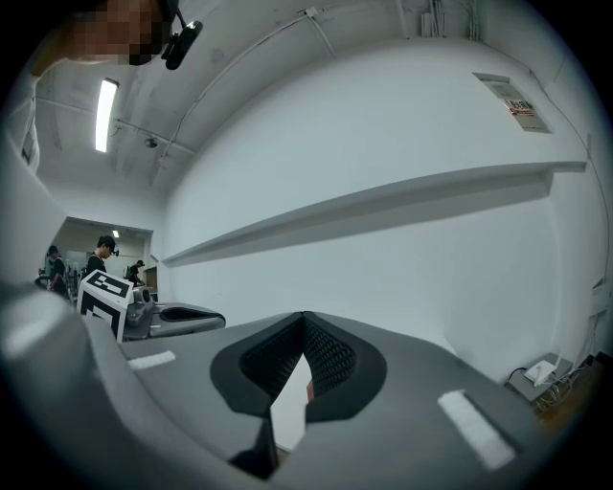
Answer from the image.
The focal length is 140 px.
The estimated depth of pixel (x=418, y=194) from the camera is 588 millimeters.
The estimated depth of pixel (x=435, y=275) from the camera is 525 millimeters.
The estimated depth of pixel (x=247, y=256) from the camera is 1089 millimeters.
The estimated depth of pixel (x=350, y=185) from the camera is 593 millimeters.
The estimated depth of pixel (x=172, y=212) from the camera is 1930 millimeters.
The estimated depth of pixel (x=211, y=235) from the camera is 1101 millimeters.
